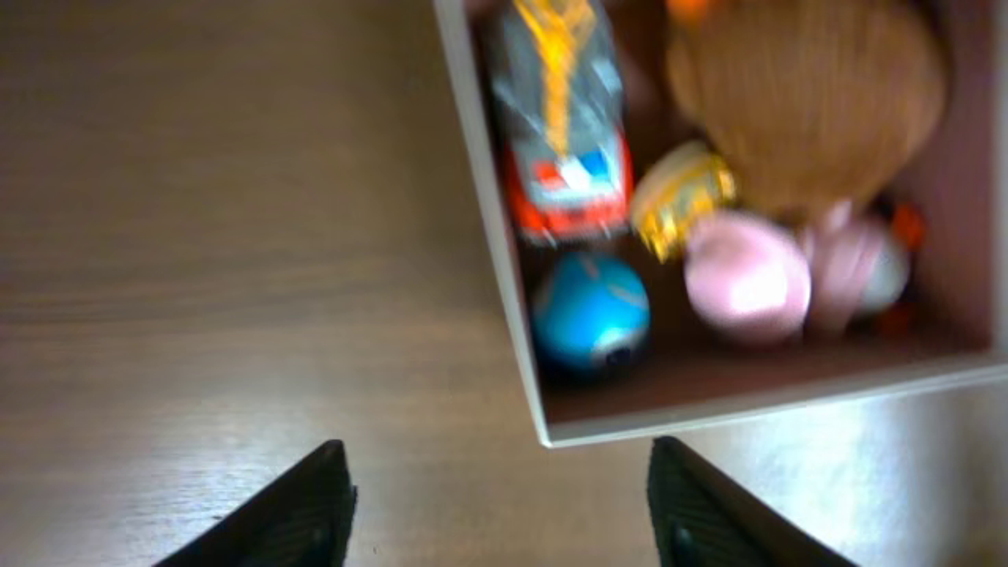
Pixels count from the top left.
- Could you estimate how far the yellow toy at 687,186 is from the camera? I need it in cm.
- 23.4cm
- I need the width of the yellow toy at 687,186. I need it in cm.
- 3.2cm
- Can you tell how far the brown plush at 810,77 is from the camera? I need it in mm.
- 186mm
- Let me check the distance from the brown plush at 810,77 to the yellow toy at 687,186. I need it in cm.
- 6.4cm
